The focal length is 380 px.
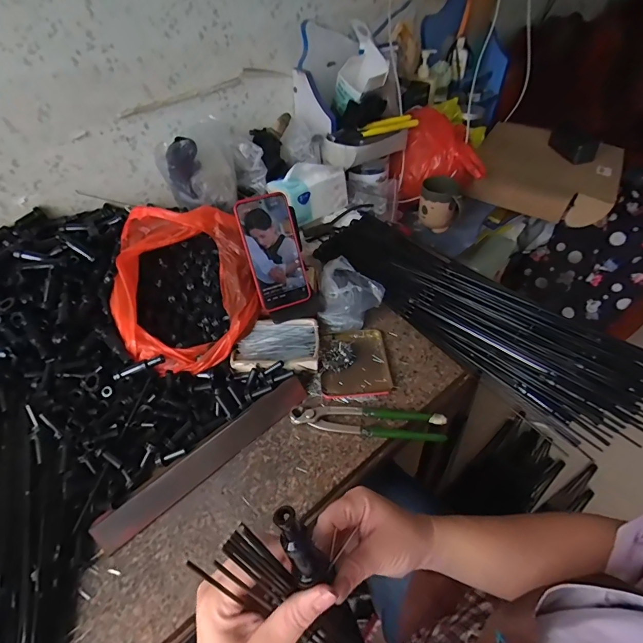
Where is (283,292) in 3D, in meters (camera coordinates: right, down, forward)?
(-0.058, -0.044, 0.578)

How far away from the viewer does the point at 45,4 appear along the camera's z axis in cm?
54.5

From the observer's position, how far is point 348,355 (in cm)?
56.9

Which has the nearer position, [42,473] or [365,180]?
[42,473]

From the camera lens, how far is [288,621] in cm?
24.3

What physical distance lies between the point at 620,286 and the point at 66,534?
1.40 meters

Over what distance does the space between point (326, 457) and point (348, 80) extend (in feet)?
2.59

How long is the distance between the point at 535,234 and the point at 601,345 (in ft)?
2.69

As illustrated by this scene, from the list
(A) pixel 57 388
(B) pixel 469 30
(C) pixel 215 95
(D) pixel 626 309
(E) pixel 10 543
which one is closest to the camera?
(E) pixel 10 543

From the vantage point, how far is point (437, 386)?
540 mm

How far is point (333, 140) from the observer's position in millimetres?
798

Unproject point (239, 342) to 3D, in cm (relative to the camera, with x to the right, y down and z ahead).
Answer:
(-12.6, 3.2, 58.1)

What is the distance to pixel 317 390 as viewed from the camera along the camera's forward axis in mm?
543

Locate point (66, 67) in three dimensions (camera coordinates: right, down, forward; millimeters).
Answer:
(-397, -396, 593)

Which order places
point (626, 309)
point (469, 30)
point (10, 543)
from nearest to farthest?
point (10, 543) → point (469, 30) → point (626, 309)

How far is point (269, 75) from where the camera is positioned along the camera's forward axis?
2.629ft

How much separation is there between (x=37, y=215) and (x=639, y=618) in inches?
34.81

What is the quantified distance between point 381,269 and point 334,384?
0.24 meters

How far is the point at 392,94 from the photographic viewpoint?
0.87 m

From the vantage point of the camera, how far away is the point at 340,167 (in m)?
0.78

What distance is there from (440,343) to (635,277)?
89.5cm

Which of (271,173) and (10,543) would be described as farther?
(271,173)

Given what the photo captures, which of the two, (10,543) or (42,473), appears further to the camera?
(42,473)
